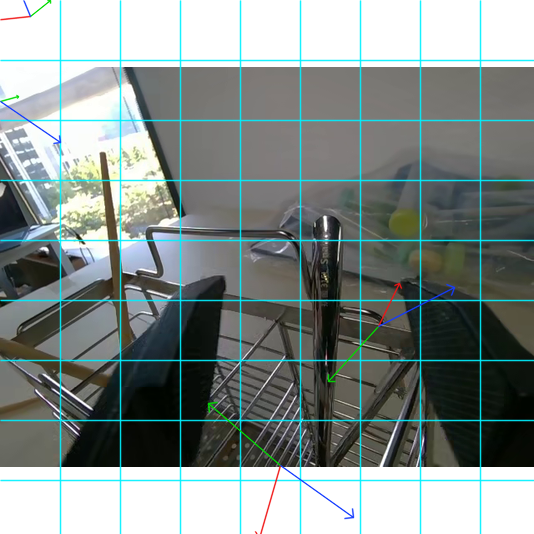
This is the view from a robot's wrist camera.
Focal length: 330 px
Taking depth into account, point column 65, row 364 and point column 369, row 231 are 342 mm apart.
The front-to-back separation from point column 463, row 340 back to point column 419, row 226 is 303 mm.
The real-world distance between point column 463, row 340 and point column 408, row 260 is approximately 325 mm.
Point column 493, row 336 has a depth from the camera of 65 mm.
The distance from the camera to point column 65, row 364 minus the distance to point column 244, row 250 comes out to -365 mm.
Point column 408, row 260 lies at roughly 369 mm from the camera.
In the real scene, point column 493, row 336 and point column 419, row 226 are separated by 340 mm, point to point.
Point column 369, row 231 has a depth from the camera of 407 mm.
